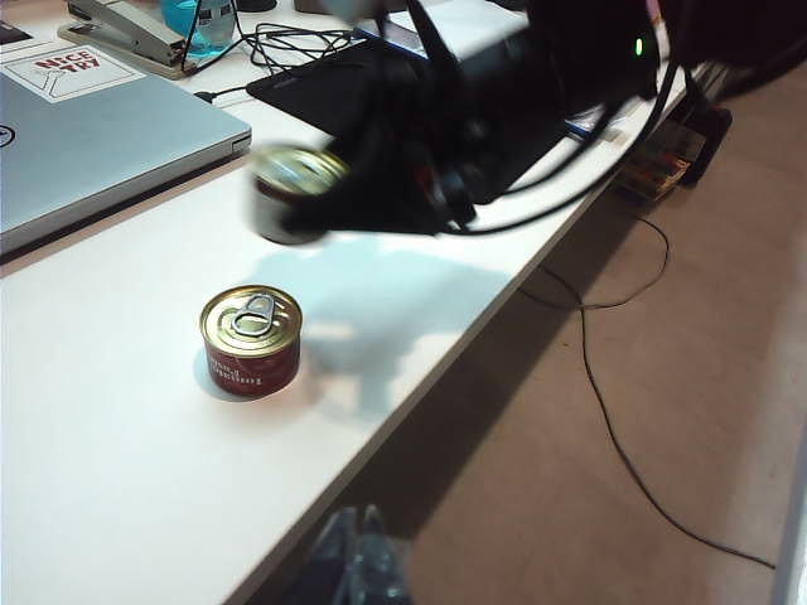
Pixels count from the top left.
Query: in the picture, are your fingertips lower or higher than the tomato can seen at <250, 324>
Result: Lower
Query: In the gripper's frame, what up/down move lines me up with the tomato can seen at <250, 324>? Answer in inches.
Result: down 3.2
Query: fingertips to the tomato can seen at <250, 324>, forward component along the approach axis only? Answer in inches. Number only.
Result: 7.9
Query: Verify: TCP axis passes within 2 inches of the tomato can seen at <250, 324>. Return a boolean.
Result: False
